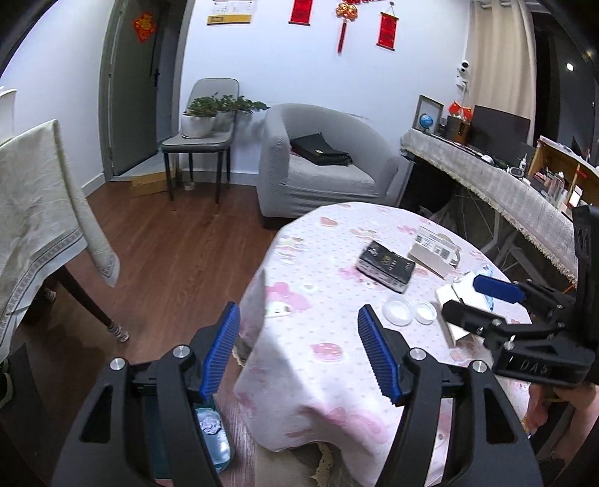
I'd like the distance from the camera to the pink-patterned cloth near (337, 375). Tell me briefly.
It's 17.7 cm away.
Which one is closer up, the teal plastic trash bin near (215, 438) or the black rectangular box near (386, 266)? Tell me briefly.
I'd say the black rectangular box.
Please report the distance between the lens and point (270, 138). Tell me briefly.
92.2 cm or so.
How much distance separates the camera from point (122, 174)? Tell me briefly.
171.2 cm, roughly.
